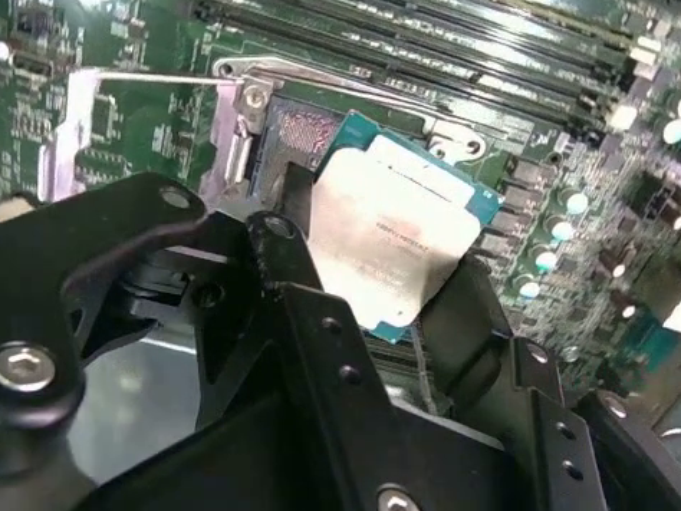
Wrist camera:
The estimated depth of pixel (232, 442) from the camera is 2.8 inches.
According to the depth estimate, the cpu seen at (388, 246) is 5.9 inches from the camera.
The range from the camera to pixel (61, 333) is 2.7 inches.
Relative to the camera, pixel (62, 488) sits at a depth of 2.4 inches.
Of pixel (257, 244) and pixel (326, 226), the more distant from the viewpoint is pixel (326, 226).
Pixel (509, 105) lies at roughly 8.2 inches from the camera.
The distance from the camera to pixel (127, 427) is 8.2 inches.
